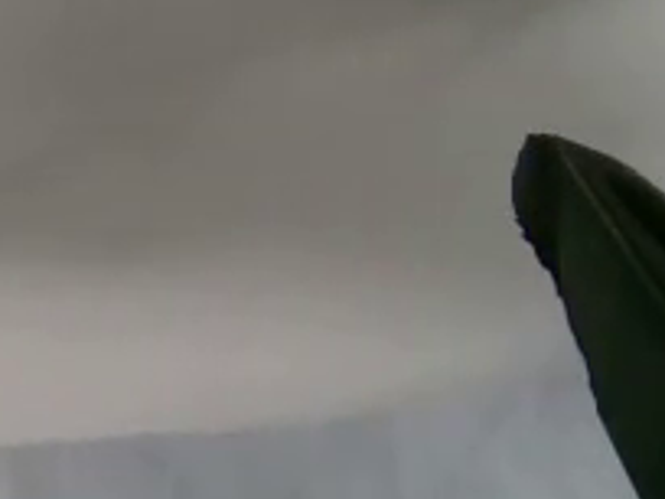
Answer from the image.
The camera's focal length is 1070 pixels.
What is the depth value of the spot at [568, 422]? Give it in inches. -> Around 29.3 in
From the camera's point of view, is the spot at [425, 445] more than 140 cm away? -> No
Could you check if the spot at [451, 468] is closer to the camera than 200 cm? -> Yes
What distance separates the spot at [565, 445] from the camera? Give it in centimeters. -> Around 74.6 cm
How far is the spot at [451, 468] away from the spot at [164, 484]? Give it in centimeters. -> Around 25.3 cm
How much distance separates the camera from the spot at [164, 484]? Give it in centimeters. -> Around 90.6 cm
